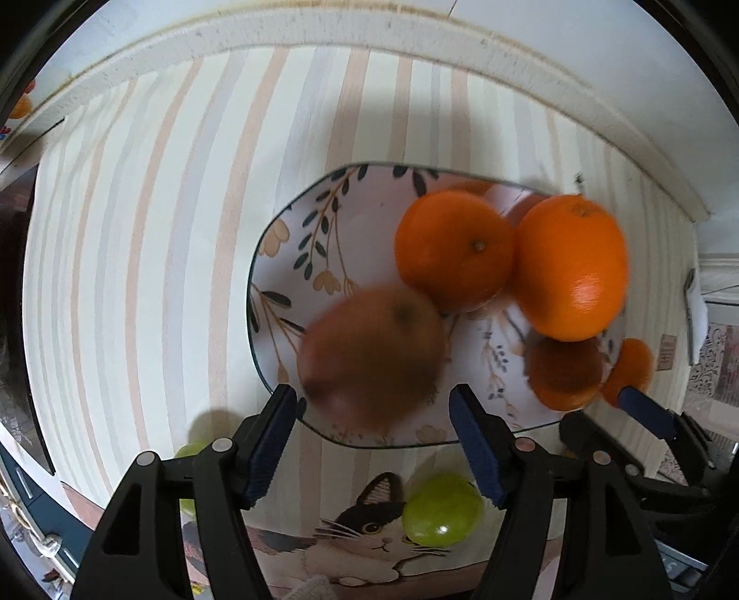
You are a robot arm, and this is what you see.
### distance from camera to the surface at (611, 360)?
about 0.174 meters

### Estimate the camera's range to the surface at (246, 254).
about 0.162 meters

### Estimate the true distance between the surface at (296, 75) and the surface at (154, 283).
about 0.185 meters

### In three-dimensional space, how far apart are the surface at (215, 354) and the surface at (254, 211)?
about 0.095 meters

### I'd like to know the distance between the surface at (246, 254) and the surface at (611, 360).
about 0.291 meters

